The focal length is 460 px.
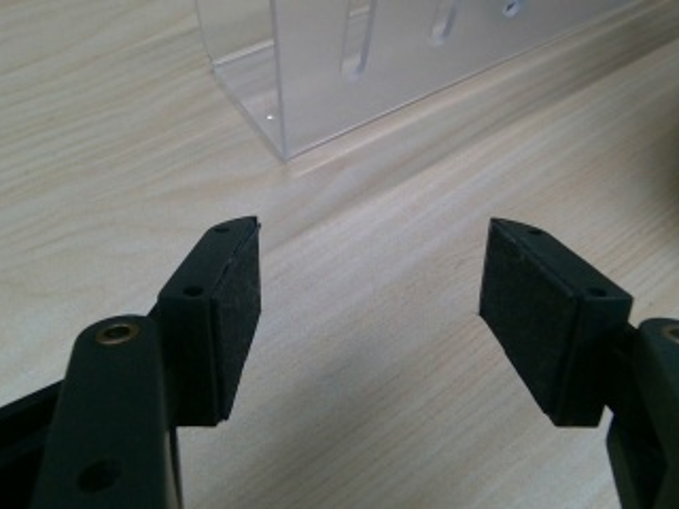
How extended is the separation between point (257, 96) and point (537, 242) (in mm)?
140

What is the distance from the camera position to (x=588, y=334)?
0.075 metres

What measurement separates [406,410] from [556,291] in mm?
69

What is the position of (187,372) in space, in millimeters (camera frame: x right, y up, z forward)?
(-23, -18, 71)

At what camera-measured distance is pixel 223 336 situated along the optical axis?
2.82 inches

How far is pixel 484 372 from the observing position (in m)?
0.139

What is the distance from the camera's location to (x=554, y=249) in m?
0.088

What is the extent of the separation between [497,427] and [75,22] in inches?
9.61

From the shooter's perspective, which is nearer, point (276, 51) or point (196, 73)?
point (276, 51)

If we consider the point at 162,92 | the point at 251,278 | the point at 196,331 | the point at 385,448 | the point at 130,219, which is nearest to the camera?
the point at 196,331

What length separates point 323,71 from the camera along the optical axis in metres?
0.150

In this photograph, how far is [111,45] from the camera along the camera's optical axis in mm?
205

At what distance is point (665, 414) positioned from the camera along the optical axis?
0.060 metres

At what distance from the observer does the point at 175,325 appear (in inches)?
2.68

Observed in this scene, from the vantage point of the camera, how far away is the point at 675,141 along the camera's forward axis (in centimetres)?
19.3

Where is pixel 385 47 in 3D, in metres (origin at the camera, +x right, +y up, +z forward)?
(0.016, 0.071, 0.158)

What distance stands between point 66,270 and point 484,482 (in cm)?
14.2

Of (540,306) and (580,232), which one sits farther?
(580,232)

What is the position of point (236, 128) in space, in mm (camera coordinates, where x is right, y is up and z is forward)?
(-41, 50, 184)

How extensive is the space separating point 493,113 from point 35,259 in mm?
182

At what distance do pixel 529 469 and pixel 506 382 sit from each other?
0.079 ft

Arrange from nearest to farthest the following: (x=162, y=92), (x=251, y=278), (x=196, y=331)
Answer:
(x=196, y=331)
(x=251, y=278)
(x=162, y=92)
